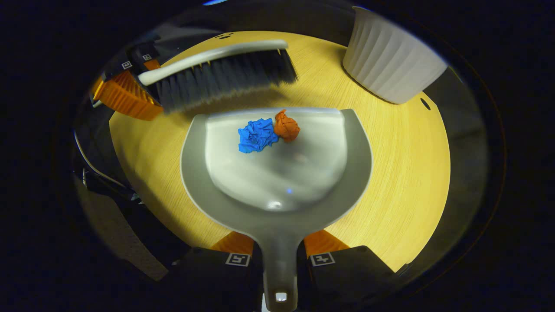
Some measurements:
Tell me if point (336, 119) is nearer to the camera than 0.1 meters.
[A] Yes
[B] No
[B] No
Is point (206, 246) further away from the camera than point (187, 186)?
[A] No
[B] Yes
[B] Yes
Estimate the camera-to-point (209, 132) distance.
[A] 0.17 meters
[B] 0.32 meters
[A] 0.17 meters
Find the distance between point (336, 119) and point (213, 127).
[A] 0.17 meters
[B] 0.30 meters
[A] 0.17 meters
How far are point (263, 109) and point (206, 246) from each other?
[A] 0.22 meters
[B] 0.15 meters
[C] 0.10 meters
[A] 0.22 meters
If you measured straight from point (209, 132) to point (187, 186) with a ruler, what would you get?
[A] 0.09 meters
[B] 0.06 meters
[A] 0.09 meters
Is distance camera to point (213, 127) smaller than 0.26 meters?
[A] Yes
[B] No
[A] Yes
